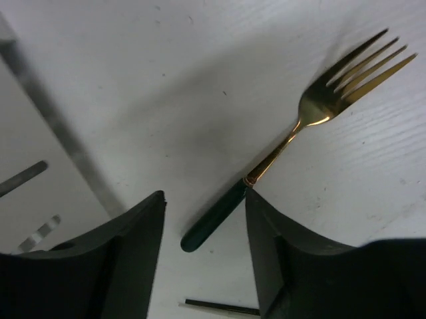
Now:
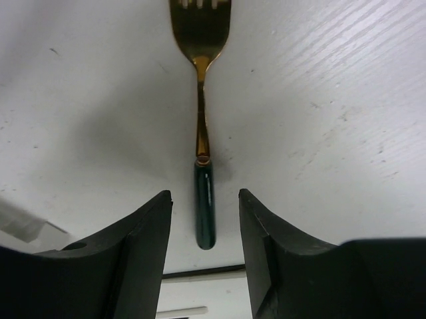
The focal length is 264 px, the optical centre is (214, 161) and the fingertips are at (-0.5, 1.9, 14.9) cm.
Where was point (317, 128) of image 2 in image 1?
[399, 200]
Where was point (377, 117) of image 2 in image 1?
out of view
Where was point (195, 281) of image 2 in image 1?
[235, 317]
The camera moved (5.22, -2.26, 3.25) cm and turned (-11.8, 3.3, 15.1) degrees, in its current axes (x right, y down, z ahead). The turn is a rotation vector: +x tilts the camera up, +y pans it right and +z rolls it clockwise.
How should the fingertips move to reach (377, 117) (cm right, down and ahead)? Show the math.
Match in image 1: out of view, so can't triangulate
Estimated depth ≈ 13.3 cm
Right of the camera = (x - centre x) × depth / focal length = (377 - 214) × 13.3 / 264 = 8.2 cm
Down from the camera = (y - centre y) × depth / focal length = (117 - 161) × 13.3 / 264 = -2.2 cm
Offset = (right, down, depth) - fingertips = (8.2, -2.2, 13.3) - (-0.5, 1.9, 14.9) = (8.7, -4.1, -1.6) cm
If I closed now, would that point be between the fingertips? no
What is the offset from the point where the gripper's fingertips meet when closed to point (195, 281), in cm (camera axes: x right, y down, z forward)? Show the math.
Match in image 1: (235, 317)
Lens distortion: small
Without the rotation = (235, 317) rotated by (11.8, -3.3, -15.1) degrees = (248, 243)
Parallax in x = 248 - 195 = 53 px
Pixels from centre = 248 - 214 = 34 px
Depth = (focal length × move right - pixels from centre × move ahead) / parallax = (264 × 5.22 - 34 × 3.25) / 53 = (1378.08 - 110.5) / 53 = 1267.58 / 53 = 23.9 cm
Right of the camera = (x - centre x) × depth / focal length = (195 - 214) × 23.9 / 264 = -1.7 cm
Down from the camera = (y - centre y) × depth / focal length = (281 - 161) × 23.9 / 264 = 10.9 cm
Offset = (right, down, depth) - fingertips = (-1.7, 10.9, 23.9) - (-0.5, 1.9, 14.9) = (-1.2, 9.0, 9.0) cm
If I closed now, would that point be between the fingertips? no
